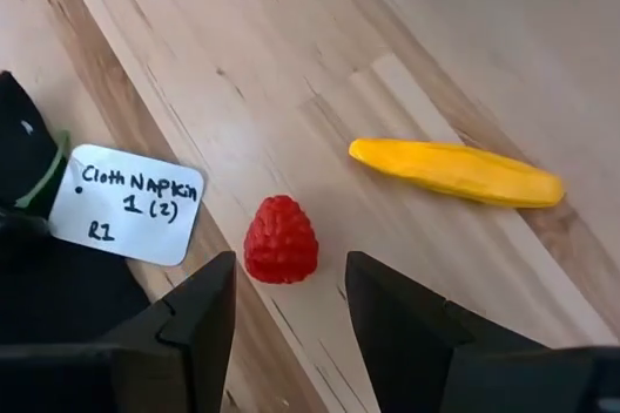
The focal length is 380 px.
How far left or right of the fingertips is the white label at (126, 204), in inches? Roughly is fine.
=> left 2 in
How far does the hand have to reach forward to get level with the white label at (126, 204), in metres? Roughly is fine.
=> approx. 0.03 m
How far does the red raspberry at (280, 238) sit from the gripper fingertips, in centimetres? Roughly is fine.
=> approx. 1 cm
